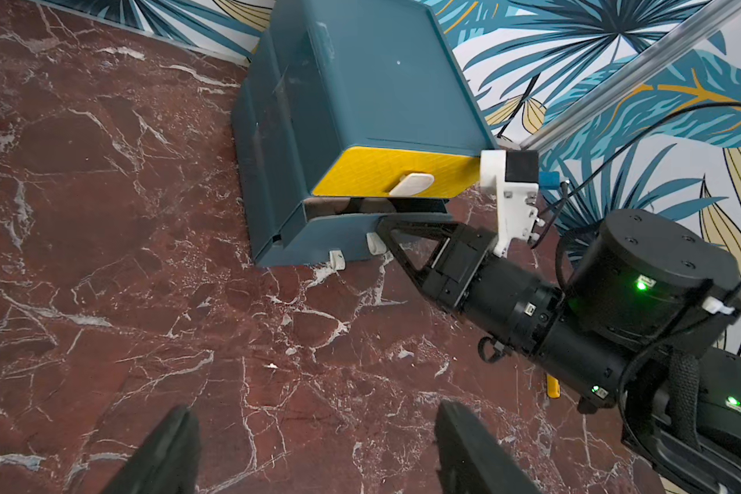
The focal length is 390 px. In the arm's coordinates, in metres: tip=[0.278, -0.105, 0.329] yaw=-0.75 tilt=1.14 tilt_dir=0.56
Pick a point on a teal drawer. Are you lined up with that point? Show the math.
Teal drawer: pixel (364, 79)
Where the gripper would land, going straight down: (131, 465)
Offset right in the picture ≈ 0.096 m
Offset up in the picture ≈ 0.265 m
Picture right, in the arm's axes = (cos(yaw), sin(yaw)) = (cos(-0.75), sin(-0.75)) = (0.732, -0.682)
Picture up, in the arm's axes = (-sin(yaw), cos(yaw)) = (0.682, 0.732)
Move = offset right × picture right + offset up × picture up = 0.096 × (0.732, -0.682) + 0.265 × (0.682, 0.732) = (0.251, 0.129) m
Target = tip + move = (0.278, -0.105) + (0.251, 0.129) = (0.529, 0.024) m
Distance to move = √(0.251² + 0.129²) = 0.282 m
Lined up (within 0.02 m)? 0.282 ≥ 0.02, so no
